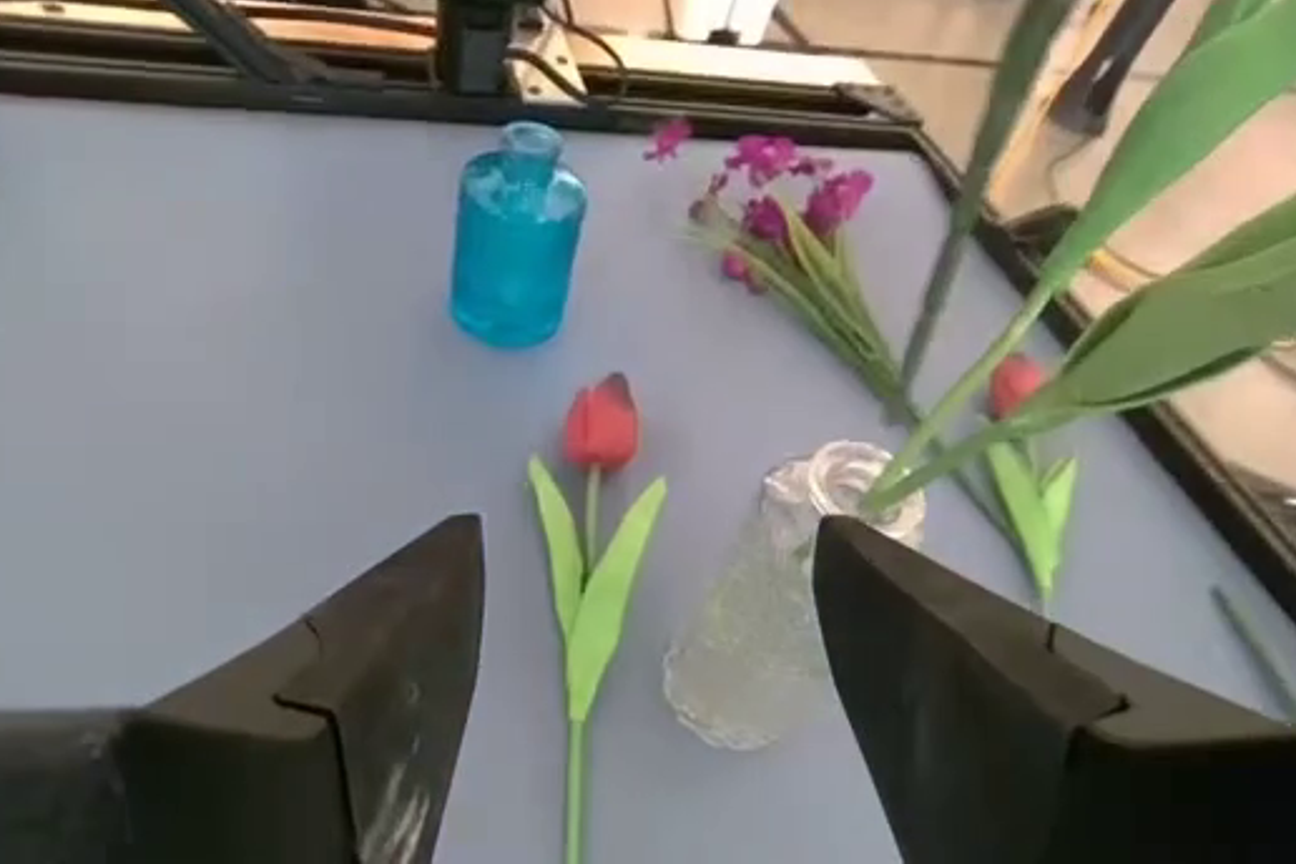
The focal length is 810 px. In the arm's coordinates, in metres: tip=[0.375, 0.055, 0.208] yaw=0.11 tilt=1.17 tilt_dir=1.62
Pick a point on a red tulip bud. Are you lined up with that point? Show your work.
Red tulip bud: pixel (601, 430)
Where the gripper would land if lowered straight down: below the picture
Error right in the picture ~ 0.023 m
Error up in the picture ~ 0.195 m
Picture right, in the arm's axes = (cos(yaw), sin(yaw)) = (cos(0.11), sin(0.11)) = (0.994, 0.110)
Picture up, in the arm's axes = (-sin(yaw), cos(yaw)) = (-0.110, 0.994)
Move = error right * picture right + error up * picture up = 0.023 * (0.994, 0.110) + 0.195 * (-0.110, 0.994) = (0.001, 0.196) m
New position = tip + move = (0.375, 0.055) + (0.001, 0.196) = (0.376, 0.251) m
Length of the move = sqrt(0.001**2 + 0.196**2) = 0.196 m
Lined up (within 0.02 m)? 0.196 >= 0.02, so no
